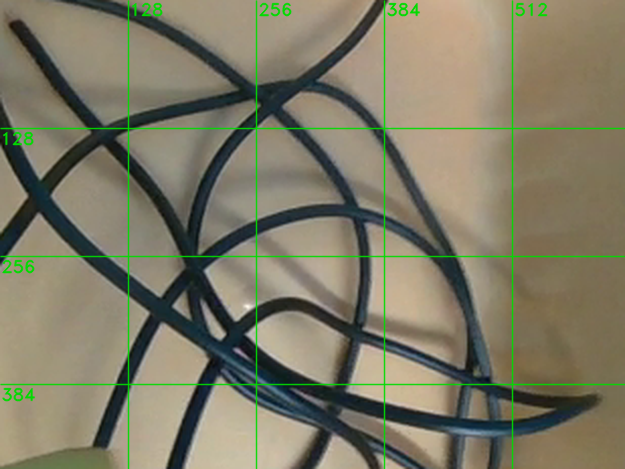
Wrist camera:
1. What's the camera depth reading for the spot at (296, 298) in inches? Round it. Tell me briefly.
Roughly 8 inches from the viewpoint.
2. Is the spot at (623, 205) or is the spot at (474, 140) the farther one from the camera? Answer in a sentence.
I think the spot at (474, 140).
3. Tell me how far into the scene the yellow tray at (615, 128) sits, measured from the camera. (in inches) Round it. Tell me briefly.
About 8 inches.
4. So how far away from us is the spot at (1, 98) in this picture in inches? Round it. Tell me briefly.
Estimated at 7 inches.
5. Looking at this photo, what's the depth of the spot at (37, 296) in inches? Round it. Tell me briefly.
7 inches, roughly.
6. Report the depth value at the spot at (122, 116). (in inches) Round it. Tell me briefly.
7 inches, roughly.
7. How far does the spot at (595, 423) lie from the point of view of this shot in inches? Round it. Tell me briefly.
Around 7 inches.
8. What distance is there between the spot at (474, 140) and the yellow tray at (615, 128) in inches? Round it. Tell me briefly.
approx 2 inches
